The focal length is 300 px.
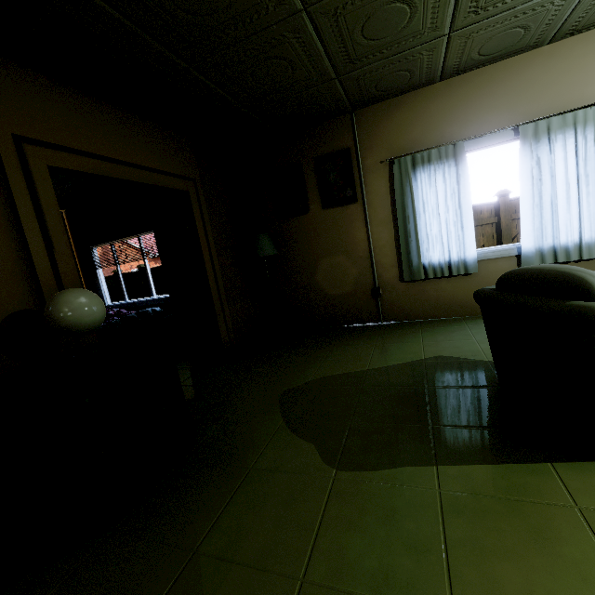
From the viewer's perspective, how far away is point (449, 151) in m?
3.48

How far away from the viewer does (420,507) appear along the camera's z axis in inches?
51.4

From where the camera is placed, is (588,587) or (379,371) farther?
(379,371)

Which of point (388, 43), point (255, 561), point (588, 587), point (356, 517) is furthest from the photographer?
point (388, 43)

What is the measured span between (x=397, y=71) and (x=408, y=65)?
0.36 ft

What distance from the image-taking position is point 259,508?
4.76 feet

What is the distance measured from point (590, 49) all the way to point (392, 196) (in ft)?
7.29

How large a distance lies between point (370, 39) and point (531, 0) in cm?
127

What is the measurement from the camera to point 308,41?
2.37 meters

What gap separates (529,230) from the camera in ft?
11.0

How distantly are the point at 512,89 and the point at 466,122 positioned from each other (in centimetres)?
50

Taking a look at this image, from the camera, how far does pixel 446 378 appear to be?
236 centimetres

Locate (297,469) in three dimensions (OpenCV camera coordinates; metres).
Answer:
(0.00, 0.96, 1.67)

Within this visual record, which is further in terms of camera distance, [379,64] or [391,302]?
[391,302]

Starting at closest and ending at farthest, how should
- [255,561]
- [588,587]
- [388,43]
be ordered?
[588,587] < [255,561] < [388,43]

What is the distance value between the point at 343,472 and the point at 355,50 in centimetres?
325

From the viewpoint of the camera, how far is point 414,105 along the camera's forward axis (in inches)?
140

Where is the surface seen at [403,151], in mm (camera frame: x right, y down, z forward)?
(1310, -1818, 3693)

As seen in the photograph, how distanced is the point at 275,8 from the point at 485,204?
738cm

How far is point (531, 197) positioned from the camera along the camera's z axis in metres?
3.30

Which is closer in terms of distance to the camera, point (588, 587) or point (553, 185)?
point (588, 587)

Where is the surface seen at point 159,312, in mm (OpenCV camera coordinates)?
(-2375, 264, 5117)

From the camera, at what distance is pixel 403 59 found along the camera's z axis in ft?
9.32
